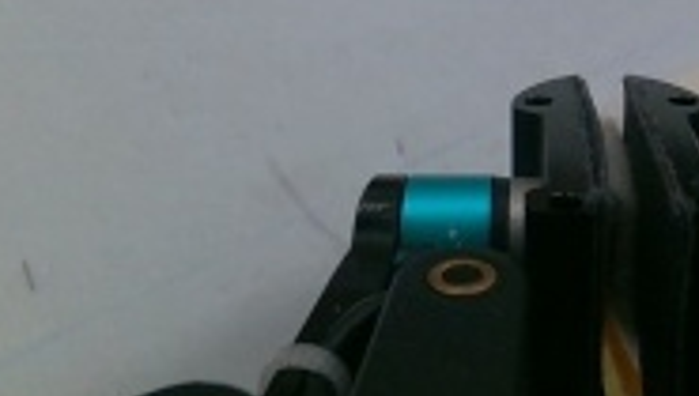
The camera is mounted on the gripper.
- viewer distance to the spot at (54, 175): 0.159 metres
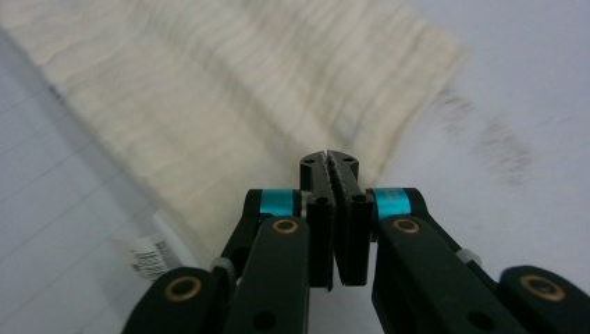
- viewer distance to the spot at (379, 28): 0.192 metres
